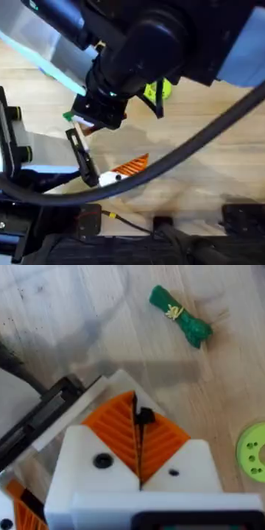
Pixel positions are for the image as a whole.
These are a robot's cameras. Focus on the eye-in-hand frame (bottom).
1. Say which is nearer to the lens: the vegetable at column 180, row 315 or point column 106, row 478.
point column 106, row 478
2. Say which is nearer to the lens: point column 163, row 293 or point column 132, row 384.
point column 132, row 384
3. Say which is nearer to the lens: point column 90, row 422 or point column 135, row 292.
point column 90, row 422
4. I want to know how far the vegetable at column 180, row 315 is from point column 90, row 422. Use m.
It comes to 0.248 m.
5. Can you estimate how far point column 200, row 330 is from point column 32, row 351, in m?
Around 0.232 m.
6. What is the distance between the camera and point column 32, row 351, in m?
I'd say 0.377 m.
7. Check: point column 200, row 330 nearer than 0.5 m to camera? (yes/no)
yes
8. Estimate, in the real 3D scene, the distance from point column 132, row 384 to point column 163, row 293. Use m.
About 0.187 m.
